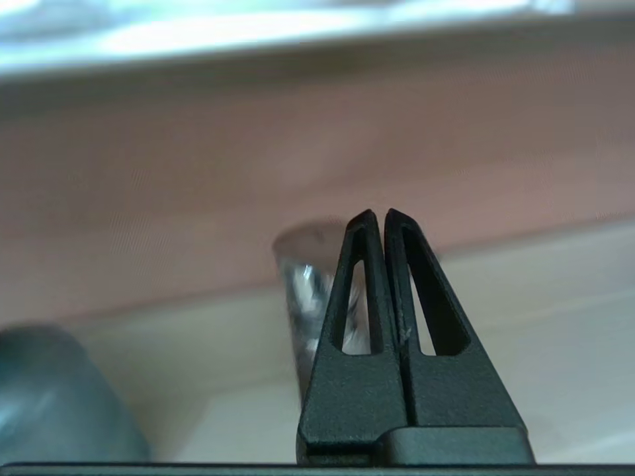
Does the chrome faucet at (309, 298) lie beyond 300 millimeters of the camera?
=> no
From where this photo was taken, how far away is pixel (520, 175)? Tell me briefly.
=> I'd estimate 317 millimeters.
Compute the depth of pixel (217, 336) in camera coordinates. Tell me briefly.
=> 339 millimeters or so.
